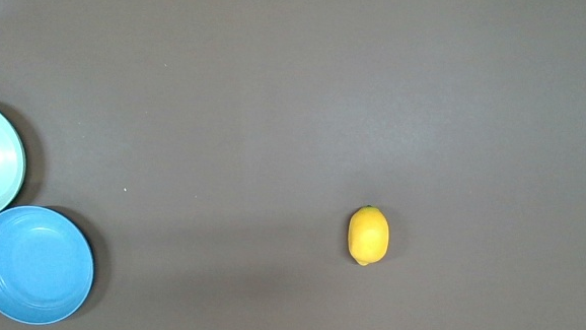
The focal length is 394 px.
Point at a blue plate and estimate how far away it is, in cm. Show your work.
Location: (34, 266)
Edges: (40, 206), (40, 324)
Apparent span = 324 - 206 = 118 px
Physical span: about 19.8 cm
Distance from the camera = focal length * physical span / apparent span = 394 * 19.8 / 118 = 66.1 cm
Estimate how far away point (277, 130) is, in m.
0.623
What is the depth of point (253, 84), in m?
0.616
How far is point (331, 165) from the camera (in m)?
0.627
